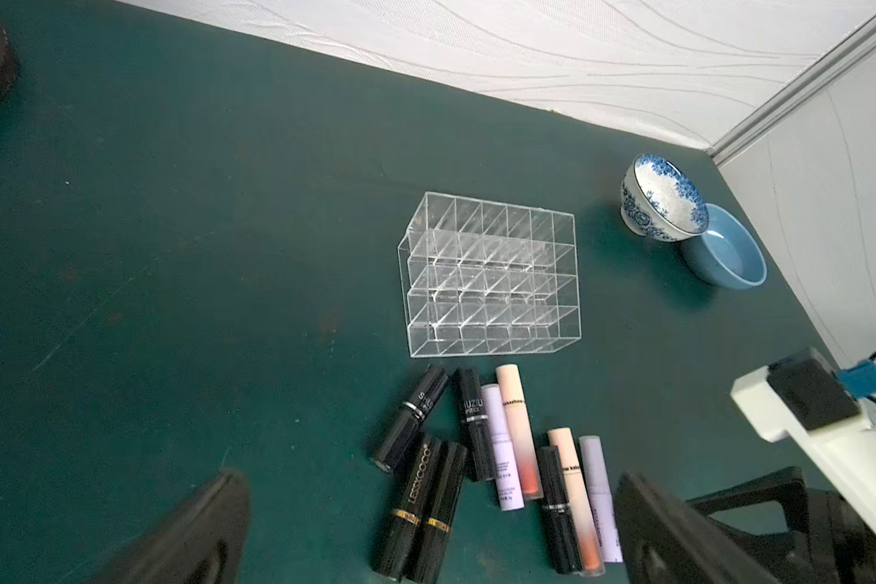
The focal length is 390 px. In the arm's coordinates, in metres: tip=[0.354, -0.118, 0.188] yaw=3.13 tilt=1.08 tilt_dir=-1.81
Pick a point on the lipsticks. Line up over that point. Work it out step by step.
Lipsticks: pixel (499, 455)
Spot straight below the gripper: (316, 520)
Offset right in the picture ≈ 0.122 m
Offset up in the picture ≈ 0.039 m
Picture right, in the arm's axes = (cos(yaw), sin(yaw)) = (cos(3.13), sin(3.13)) = (-1.000, 0.012)
Picture up, in the arm's axes = (-sin(yaw), cos(yaw)) = (-0.012, -1.000)
Move = offset right × picture right + offset up × picture up = 0.122 × (-1.000, 0.012) + 0.039 × (-0.012, -1.000) = (-0.122, -0.038) m
Goal = tip + move = (0.354, -0.118) + (-0.122, -0.038) = (0.232, -0.156) m
Length of the move = √((-0.122)² + (-0.038)²) = 0.128 m
Lined up already (within 0.02 m)? 0.128 ≥ 0.02, so no
